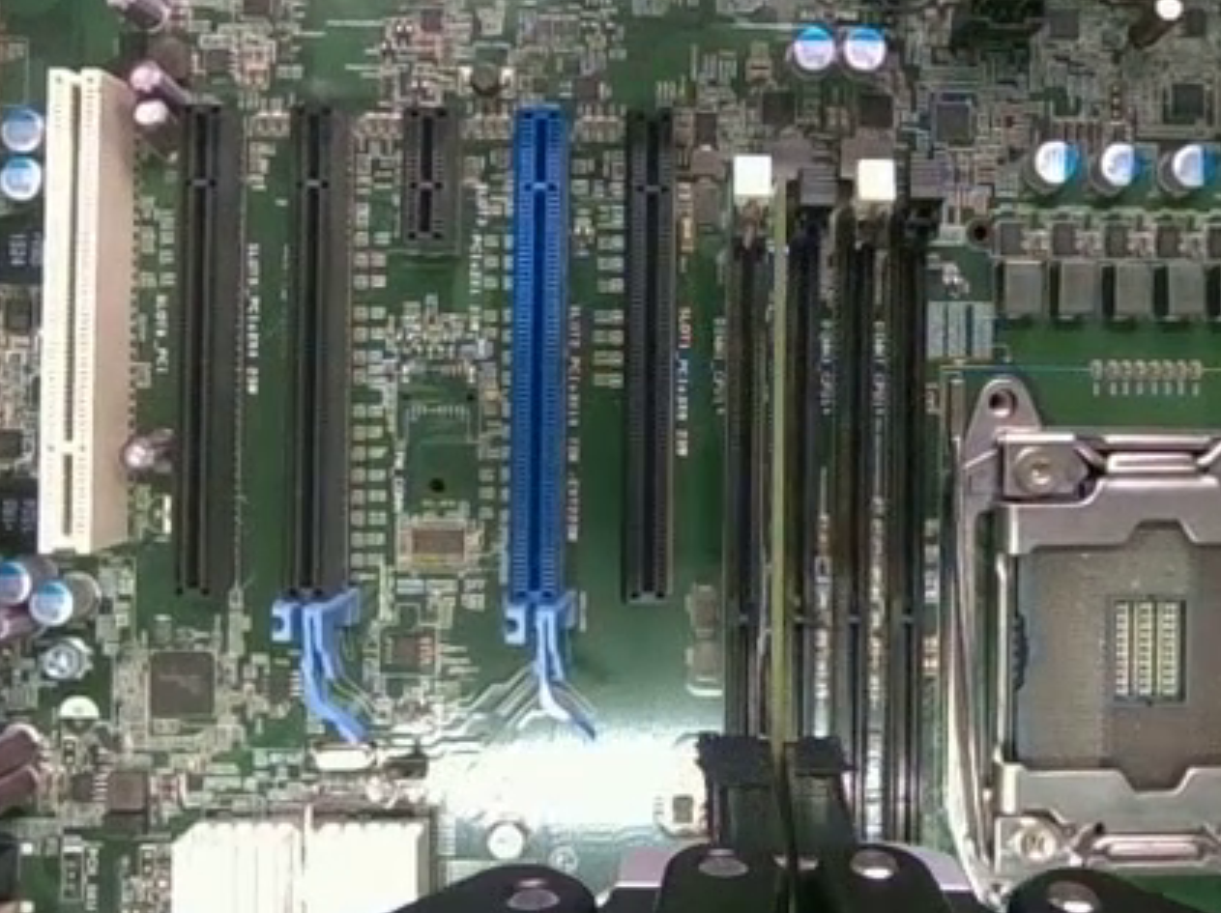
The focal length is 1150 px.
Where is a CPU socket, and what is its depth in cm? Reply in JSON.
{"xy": [1158, 714], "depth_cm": 21.7}
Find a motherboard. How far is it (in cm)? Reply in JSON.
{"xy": [975, 343], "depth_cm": 21.9}
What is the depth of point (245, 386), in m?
0.214
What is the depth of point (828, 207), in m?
0.199
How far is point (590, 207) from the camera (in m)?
0.217
